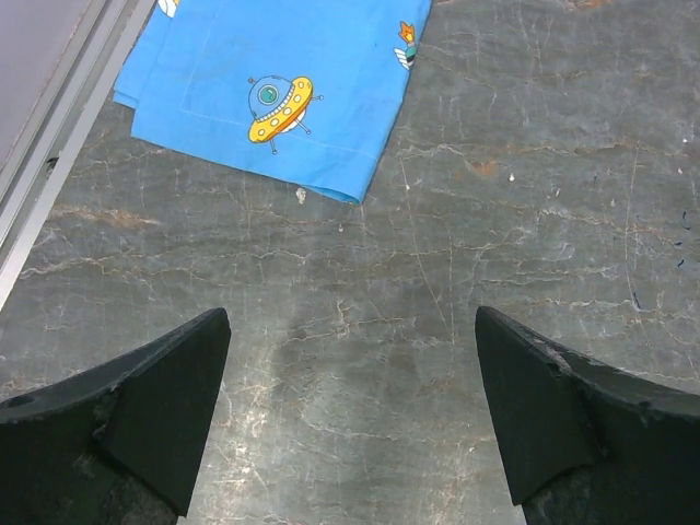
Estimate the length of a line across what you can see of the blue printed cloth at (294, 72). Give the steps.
Real size ≈ 16.8 cm
Edges: (165, 33), (399, 104)
Size in pixels = sqrt((399 - 165)^2 + (104 - 33)^2) = 245 px
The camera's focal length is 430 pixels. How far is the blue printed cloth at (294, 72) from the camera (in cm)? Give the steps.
Distance = focal length * real size / size in pixels = 430 * 16.8 / 245 = 29.5 cm
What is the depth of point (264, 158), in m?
0.277
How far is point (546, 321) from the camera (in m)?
0.275
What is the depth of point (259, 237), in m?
0.274
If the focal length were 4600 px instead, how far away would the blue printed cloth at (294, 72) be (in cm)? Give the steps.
Distance = focal length * real size / size in pixels = 4600 * 16.8 / 245 = 315.4 cm
